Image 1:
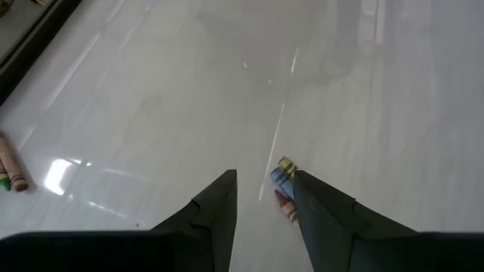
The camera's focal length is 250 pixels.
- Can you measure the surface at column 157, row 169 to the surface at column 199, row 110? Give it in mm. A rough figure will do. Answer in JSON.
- {"estimate_mm": 61}
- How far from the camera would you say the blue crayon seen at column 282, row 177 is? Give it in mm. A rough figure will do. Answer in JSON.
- {"estimate_mm": 172}
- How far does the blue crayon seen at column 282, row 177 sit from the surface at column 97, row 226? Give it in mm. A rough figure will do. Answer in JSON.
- {"estimate_mm": 144}
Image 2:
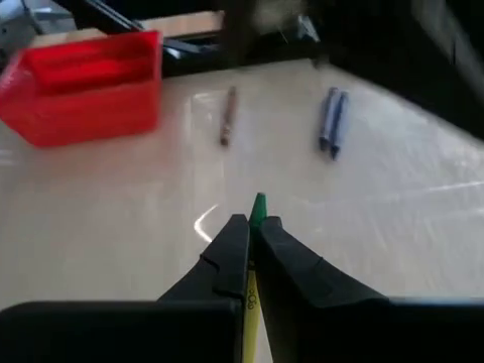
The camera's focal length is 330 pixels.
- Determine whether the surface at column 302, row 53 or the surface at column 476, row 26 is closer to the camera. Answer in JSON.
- {"estimate": "surface at column 476, row 26"}
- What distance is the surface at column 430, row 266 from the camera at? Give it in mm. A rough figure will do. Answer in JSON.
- {"estimate_mm": 205}
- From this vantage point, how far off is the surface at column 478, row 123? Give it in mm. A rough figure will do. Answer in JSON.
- {"estimate_mm": 119}
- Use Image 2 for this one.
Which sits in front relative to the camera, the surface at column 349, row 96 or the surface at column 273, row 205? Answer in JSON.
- {"estimate": "surface at column 273, row 205"}
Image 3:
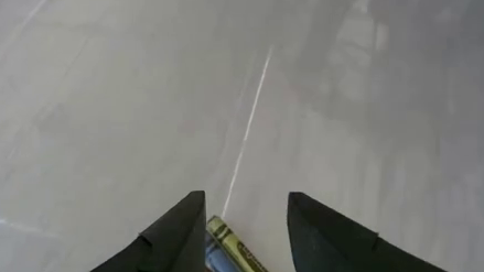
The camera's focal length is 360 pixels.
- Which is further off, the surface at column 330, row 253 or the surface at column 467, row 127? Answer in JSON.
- {"estimate": "surface at column 467, row 127"}
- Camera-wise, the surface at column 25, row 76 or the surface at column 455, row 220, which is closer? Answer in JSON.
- {"estimate": "surface at column 455, row 220"}
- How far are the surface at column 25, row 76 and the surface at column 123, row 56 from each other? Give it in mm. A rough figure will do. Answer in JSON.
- {"estimate_mm": 74}
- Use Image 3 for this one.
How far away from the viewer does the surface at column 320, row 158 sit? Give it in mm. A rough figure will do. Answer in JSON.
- {"estimate_mm": 211}
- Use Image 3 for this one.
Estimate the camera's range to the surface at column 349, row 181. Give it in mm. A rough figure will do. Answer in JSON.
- {"estimate_mm": 203}
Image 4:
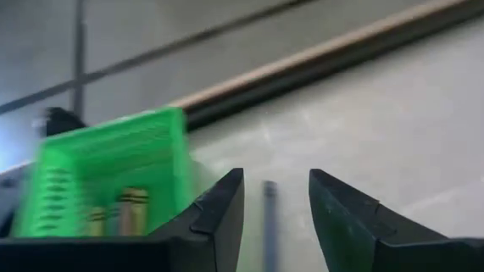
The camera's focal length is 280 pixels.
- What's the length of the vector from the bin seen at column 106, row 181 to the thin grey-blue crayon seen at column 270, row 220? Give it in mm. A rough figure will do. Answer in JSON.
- {"estimate_mm": 149}
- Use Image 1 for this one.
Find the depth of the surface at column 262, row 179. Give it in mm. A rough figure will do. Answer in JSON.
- {"estimate_mm": 179}
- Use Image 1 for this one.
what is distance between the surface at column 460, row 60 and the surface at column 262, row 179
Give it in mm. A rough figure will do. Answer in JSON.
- {"estimate_mm": 188}
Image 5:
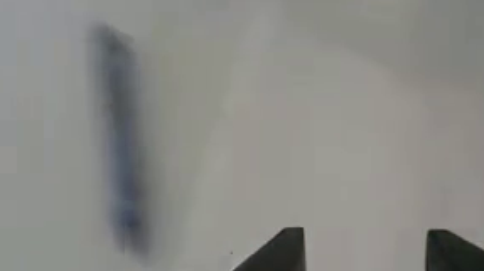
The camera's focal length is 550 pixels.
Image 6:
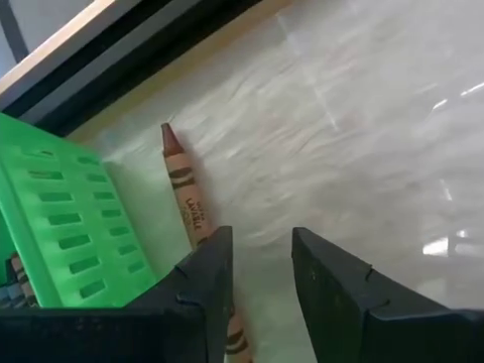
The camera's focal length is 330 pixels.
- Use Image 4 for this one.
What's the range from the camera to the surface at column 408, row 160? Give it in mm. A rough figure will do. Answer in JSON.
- {"estimate_mm": 206}
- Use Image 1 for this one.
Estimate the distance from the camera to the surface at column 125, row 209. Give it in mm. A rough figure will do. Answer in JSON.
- {"estimate_mm": 186}
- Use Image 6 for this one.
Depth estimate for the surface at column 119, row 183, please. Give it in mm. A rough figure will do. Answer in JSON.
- {"estimate_mm": 135}
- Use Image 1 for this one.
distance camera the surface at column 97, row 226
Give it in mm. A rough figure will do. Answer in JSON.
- {"estimate_mm": 184}
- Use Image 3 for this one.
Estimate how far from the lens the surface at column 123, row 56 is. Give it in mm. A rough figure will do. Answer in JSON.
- {"estimate_mm": 258}
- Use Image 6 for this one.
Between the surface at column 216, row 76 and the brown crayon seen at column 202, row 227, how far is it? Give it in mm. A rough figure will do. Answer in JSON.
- {"estimate_mm": 57}
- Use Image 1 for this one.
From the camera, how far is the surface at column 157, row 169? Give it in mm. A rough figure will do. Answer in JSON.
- {"estimate_mm": 197}
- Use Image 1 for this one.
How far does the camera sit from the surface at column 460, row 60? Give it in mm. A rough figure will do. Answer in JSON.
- {"estimate_mm": 197}
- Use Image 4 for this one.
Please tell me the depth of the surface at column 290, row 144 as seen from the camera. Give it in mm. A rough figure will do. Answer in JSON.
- {"estimate_mm": 232}
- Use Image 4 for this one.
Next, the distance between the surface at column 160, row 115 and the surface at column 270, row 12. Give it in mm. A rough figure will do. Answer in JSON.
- {"estimate_mm": 1192}
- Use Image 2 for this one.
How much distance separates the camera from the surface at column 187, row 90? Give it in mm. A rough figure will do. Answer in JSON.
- {"estimate_mm": 363}
